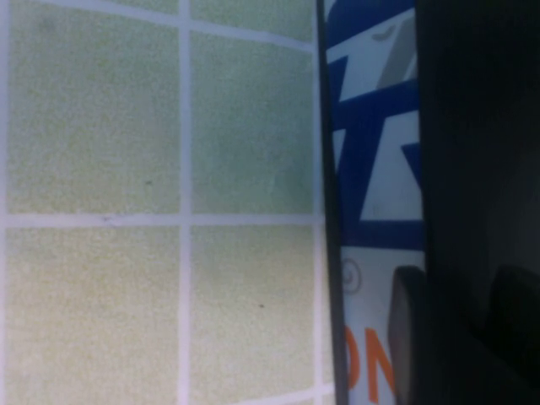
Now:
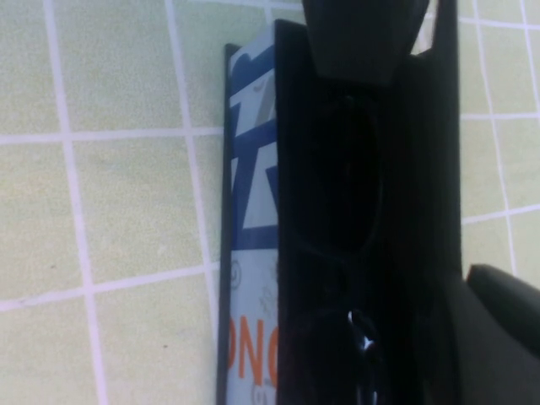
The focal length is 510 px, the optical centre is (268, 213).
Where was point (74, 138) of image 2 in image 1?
[191, 26]
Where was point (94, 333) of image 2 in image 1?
[184, 275]
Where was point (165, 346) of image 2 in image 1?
[261, 305]
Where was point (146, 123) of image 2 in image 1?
[273, 26]
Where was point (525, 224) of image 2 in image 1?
out of view
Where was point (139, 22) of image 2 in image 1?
out of view
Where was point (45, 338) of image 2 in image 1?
[127, 271]
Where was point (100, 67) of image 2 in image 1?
out of view
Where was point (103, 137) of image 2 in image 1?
[223, 32]
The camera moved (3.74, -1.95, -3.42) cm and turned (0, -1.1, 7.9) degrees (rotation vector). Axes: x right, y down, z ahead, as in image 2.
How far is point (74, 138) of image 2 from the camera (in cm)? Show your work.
In image 1: (191, 26)
Lens distortion: small
Without the rotation = (191, 26) rotated by (0, 1.1, -7.9) degrees = (176, 38)
Shift in x = 176 - 74 = 102 px
Pixels from centre = 176 - 268 = -92 px
Depth = (focal length * move right - pixels from centre * move ahead) / shift = (510 * 3.74 - (-92) * (-3.42)) / 102 = (1907.4 - 314.64) / 102 = 1592.76 / 102 = 15.6 cm
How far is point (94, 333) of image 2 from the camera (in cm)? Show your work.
In image 1: (184, 275)
Lens distortion: small
Without the rotation = (184, 275) rotated by (0, 1.1, -7.9) degrees = (203, 285)
Shift in x = 203 - 94 = 109 px
Pixels from centre = 203 - 268 = -65 px
Depth = (focal length * move right - pixels from centre * move ahead) / shift = (510 * 3.74 - (-65) * (-3.42)) / 109 = (1907.4 - 222.3) / 109 = 1685.1 / 109 = 15.5 cm
